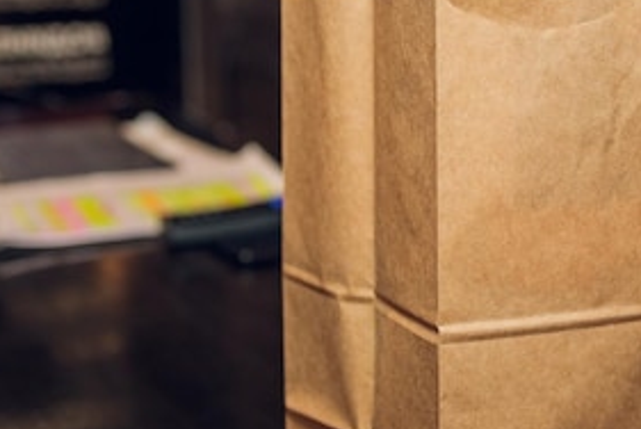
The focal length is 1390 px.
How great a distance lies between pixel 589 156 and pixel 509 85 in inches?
2.2

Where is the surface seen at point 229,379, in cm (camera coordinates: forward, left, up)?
(112, 7, -13)

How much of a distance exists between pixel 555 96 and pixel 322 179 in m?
0.15

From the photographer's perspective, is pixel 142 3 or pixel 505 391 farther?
pixel 142 3

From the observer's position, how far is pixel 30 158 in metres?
1.92

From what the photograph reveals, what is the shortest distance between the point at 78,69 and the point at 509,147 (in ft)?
8.74

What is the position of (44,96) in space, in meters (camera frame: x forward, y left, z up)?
(3.16, 0.62, 0.26)

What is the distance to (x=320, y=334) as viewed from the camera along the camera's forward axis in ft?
2.49

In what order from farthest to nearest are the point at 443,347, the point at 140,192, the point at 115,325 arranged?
the point at 140,192
the point at 115,325
the point at 443,347

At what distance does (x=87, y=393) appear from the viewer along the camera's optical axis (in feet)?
3.62

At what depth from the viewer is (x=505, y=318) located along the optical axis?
66 cm

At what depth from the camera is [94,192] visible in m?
1.70

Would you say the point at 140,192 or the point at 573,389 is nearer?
the point at 573,389

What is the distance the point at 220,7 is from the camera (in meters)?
3.20

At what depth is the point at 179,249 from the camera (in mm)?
1483

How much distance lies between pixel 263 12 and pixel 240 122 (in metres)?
0.26

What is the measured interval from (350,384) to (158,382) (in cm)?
42

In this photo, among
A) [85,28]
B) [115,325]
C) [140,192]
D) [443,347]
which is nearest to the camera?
[443,347]

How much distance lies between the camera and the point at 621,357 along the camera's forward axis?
685 millimetres

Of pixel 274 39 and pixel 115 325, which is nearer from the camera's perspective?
pixel 115 325

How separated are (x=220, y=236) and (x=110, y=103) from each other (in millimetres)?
959

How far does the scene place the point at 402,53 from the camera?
2.17 ft

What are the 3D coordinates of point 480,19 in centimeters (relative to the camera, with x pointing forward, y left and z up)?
(63, -7, 9)
